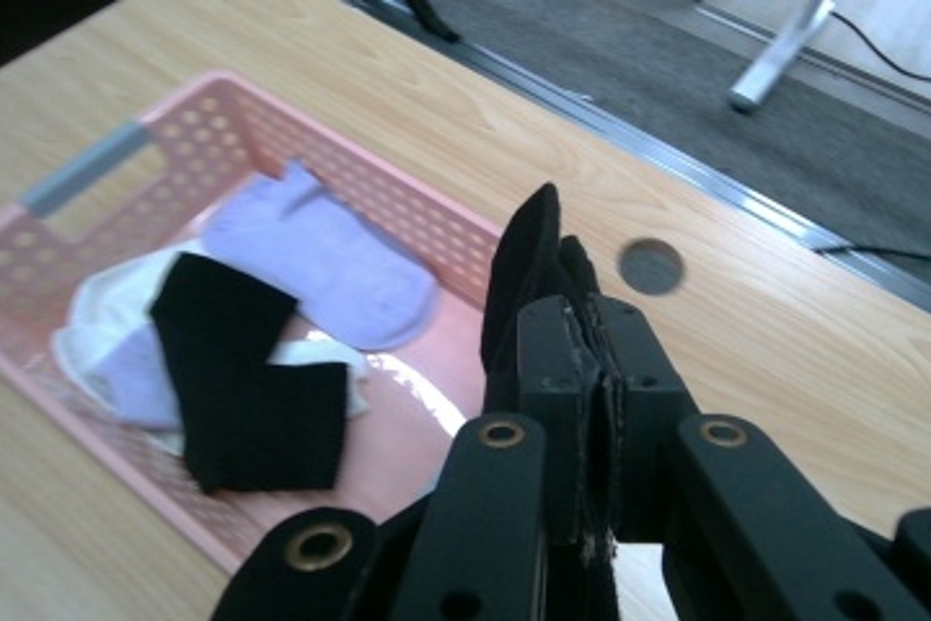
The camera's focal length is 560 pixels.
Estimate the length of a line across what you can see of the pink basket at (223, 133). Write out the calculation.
Real span ~ 21.0 cm
Edge pixels: (111, 466), (376, 162)
Span in the image = sqrt((376 - 111)**2 + (466 - 162)**2) = 403 px
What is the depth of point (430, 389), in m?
0.360
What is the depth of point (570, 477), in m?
0.078
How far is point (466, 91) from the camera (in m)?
0.484
